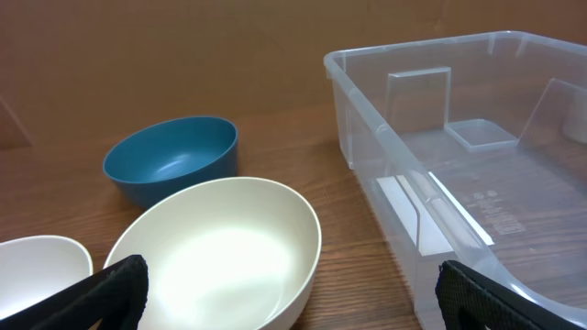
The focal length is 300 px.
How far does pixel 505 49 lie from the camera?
0.406 meters

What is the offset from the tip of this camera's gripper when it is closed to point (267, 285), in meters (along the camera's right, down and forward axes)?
(-0.024, 0.075, 0.175)

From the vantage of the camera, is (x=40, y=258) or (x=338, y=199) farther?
(x=338, y=199)

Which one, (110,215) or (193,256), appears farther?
(110,215)

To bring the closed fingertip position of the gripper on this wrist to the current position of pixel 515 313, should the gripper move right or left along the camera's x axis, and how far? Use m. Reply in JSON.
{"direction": "right", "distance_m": 0.048}

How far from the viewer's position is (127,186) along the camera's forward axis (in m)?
0.319

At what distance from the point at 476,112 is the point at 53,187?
658mm

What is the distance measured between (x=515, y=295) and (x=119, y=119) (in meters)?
0.648

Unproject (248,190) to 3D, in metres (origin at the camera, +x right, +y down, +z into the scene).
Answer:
(-0.048, 0.024, 0.302)

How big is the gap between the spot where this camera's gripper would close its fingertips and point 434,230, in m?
0.109

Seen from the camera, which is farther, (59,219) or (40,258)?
(59,219)

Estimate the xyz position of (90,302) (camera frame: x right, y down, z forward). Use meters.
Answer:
(-0.048, 0.032, 0.069)

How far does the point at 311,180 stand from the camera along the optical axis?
399 mm

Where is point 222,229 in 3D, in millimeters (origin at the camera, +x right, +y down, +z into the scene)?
(-76, 66, 311)

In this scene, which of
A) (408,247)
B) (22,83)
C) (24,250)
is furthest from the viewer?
(22,83)

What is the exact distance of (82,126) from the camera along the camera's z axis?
570 mm

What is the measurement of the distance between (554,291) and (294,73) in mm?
479

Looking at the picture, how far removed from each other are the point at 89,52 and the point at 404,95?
1.711 feet

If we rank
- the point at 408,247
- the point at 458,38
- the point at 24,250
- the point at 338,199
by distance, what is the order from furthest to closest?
the point at 458,38 → the point at 338,199 → the point at 24,250 → the point at 408,247

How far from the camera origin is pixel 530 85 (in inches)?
15.23

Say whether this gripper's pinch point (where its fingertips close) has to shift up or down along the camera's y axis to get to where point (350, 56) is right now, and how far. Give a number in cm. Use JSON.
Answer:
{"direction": "up", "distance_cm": 18.1}

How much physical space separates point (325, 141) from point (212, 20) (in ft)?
0.918

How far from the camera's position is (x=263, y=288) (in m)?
0.268

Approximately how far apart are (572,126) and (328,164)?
292mm

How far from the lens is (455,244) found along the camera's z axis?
0.130m

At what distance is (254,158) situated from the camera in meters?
0.460

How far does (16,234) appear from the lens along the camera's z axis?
0.367 meters
